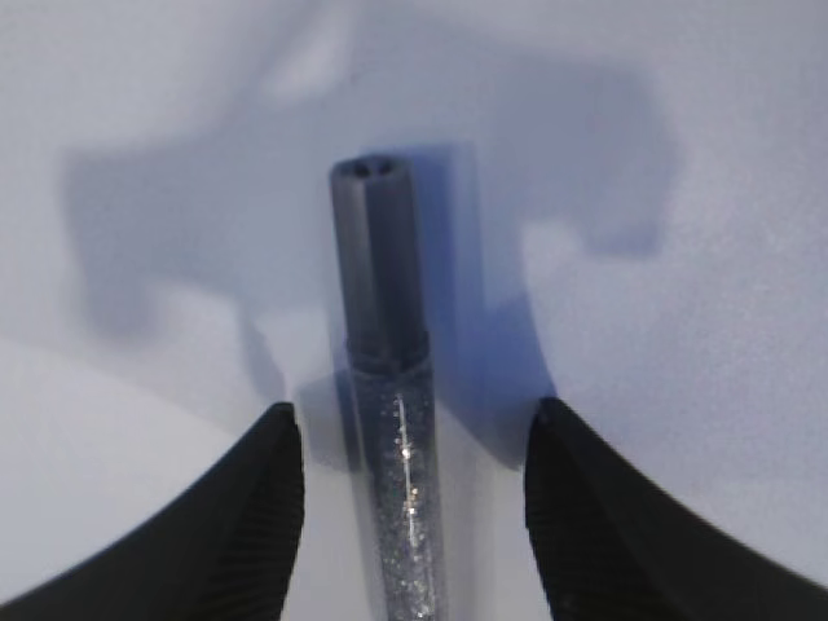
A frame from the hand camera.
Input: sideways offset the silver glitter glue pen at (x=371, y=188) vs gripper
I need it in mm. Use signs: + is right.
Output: -5
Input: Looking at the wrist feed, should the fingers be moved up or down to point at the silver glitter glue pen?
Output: up
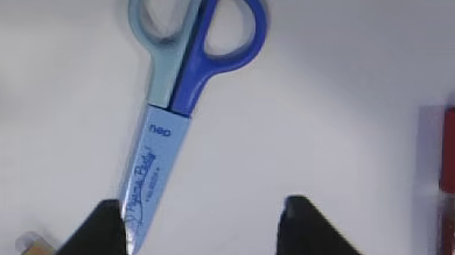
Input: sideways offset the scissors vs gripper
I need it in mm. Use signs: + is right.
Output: -4
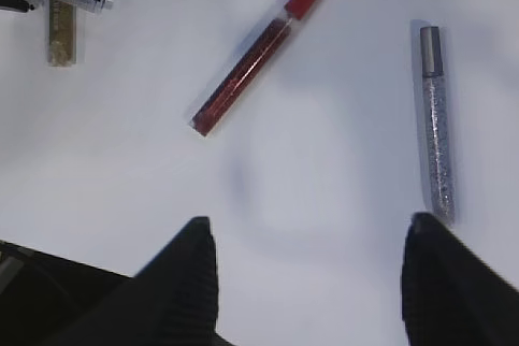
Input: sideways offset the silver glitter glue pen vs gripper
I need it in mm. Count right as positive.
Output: 84
